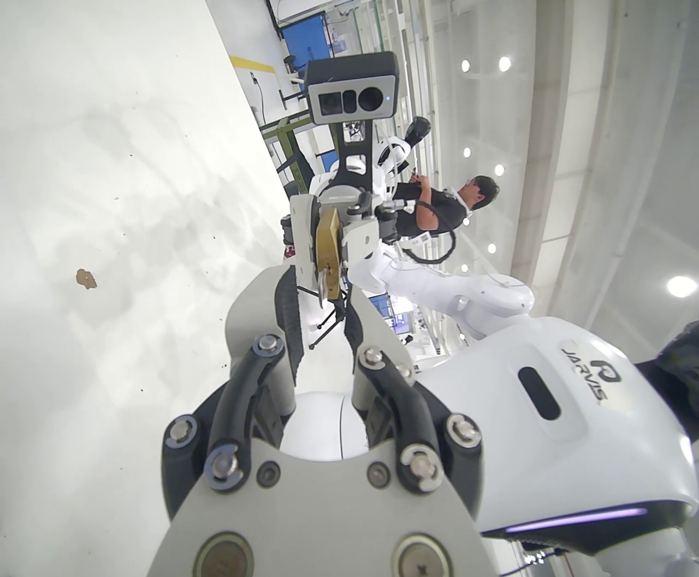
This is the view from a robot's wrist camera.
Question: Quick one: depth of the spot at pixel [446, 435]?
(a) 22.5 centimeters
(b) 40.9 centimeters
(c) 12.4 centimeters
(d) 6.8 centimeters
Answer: (d) 6.8 centimeters

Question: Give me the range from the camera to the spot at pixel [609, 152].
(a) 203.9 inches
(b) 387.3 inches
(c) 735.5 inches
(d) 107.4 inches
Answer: (d) 107.4 inches

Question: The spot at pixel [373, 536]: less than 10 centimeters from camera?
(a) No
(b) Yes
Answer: (b) Yes

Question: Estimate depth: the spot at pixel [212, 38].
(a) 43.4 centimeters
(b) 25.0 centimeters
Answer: (a) 43.4 centimeters

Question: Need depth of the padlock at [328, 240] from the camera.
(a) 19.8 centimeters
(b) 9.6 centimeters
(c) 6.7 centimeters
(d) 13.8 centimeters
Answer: (d) 13.8 centimeters

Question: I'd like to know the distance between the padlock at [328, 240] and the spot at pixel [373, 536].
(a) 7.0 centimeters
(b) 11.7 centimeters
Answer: (b) 11.7 centimeters

